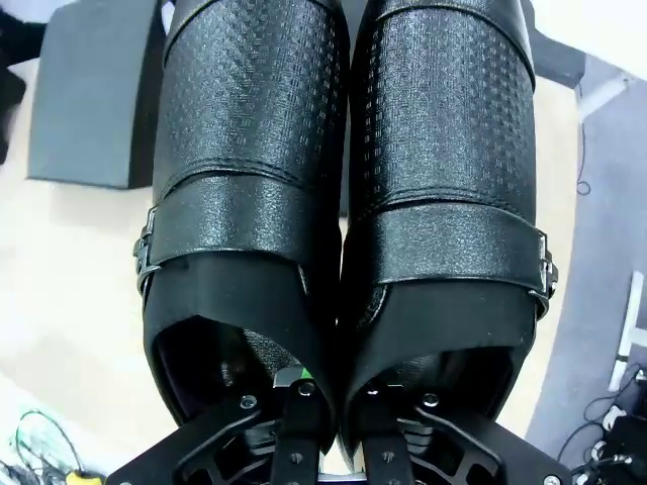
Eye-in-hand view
depth to the point at (414, 20) (inches)	4.5
the point at (25, 273) → the point at (436, 326) length (inches)	24.6
camera range to the point at (264, 247) (inches)	4.2
the point at (225, 234) camera depth (inches)	4.2
the point at (135, 108) observed depth (inches)	13.4
distance the point at (225, 234) to the point at (135, 108) (inches)	12.9
depth reading for the point at (436, 326) (inches)	3.9
depth of the point at (89, 272) (inches)	16.9
